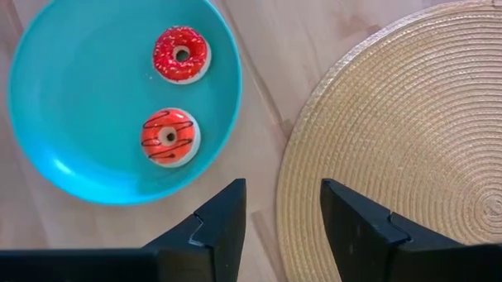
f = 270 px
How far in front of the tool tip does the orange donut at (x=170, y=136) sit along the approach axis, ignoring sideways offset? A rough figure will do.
around 12 centimetres
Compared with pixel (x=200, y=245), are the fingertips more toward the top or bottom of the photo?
top
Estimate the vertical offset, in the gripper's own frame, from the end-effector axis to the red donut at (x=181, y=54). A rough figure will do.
5 centimetres up
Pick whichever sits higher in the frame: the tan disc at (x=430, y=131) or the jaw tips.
the tan disc at (x=430, y=131)
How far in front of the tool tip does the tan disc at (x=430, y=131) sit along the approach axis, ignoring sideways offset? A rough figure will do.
around 13 centimetres
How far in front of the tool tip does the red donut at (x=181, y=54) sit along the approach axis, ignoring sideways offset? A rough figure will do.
around 16 centimetres
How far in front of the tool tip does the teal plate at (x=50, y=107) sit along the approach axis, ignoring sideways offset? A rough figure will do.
around 14 centimetres
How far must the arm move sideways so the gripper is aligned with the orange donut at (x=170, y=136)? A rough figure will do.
9 centimetres left
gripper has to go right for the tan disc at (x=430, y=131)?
yes
